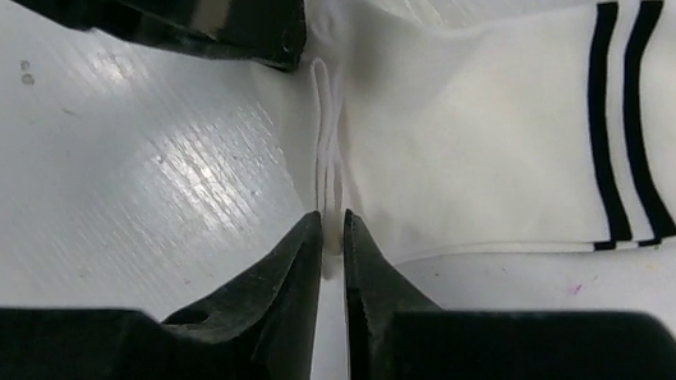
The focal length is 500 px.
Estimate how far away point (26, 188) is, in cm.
17.6
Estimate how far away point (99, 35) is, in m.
0.175
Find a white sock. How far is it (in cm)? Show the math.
Location: (482, 141)
Edges: (526, 18), (526, 250)
Apparent size = 250 - 18 = 232 px
Physical size ≈ 7.8 cm
Depth = focal length · physical size / apparent size = 500 · 7.8 / 232 = 16.8 cm
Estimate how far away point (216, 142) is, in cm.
17.3
